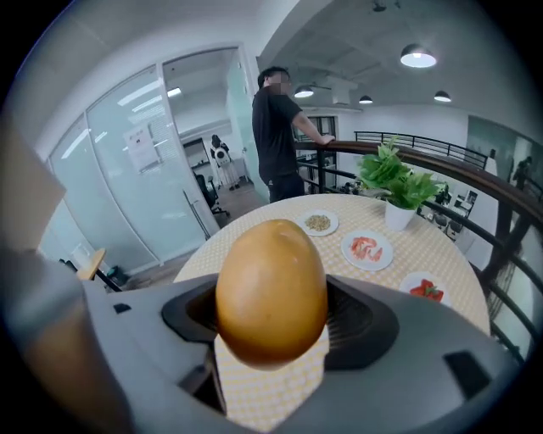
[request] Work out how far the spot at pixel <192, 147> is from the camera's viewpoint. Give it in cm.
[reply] Estimated at 378.1 centimetres.
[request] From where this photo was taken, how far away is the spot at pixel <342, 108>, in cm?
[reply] That's 445.5 centimetres.
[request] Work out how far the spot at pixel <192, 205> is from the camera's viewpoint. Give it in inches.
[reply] About 54.3 inches from the camera.
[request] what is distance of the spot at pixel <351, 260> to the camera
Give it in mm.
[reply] Depth: 308 millimetres.
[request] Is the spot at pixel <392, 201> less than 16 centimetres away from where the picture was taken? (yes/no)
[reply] no
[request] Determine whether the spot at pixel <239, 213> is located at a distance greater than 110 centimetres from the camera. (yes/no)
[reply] yes
